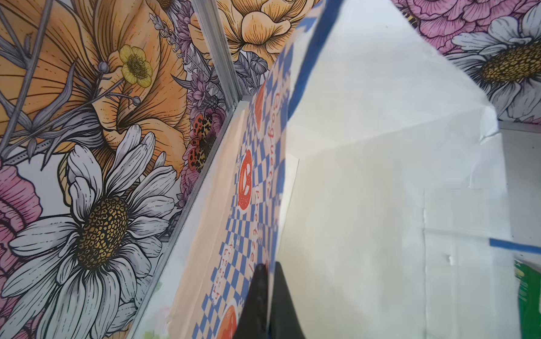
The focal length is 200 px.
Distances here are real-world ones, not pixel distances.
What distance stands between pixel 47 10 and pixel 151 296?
432 millimetres

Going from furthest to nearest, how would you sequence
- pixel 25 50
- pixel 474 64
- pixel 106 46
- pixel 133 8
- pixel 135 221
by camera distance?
1. pixel 474 64
2. pixel 135 221
3. pixel 133 8
4. pixel 106 46
5. pixel 25 50

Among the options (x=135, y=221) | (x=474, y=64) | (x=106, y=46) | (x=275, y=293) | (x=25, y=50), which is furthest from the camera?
(x=474, y=64)

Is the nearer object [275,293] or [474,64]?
[275,293]

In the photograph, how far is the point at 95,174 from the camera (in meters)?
0.300

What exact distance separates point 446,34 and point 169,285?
2.281ft

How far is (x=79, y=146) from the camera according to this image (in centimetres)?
27.3

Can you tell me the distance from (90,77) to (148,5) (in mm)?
157

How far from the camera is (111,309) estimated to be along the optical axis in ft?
1.214

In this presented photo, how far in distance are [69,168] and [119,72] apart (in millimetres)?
145

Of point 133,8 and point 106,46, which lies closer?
point 106,46

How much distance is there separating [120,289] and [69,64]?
0.354 metres

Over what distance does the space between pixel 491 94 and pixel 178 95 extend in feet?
2.267

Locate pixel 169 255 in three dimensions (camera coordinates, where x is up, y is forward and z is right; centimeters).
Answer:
(-16.7, 43.5, -21.2)

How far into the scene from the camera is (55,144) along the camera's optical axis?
24.8 centimetres

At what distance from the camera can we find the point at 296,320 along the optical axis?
0.217 feet

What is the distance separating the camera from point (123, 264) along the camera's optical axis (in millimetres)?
378

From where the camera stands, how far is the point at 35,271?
256mm

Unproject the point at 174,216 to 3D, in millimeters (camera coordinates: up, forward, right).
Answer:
(-104, 491, -229)

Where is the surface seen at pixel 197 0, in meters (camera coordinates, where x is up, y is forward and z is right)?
(0.338, 0.421, -0.157)

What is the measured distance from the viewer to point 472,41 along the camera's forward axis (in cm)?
38.2

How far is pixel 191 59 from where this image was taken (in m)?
0.449

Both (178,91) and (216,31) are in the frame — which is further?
(216,31)
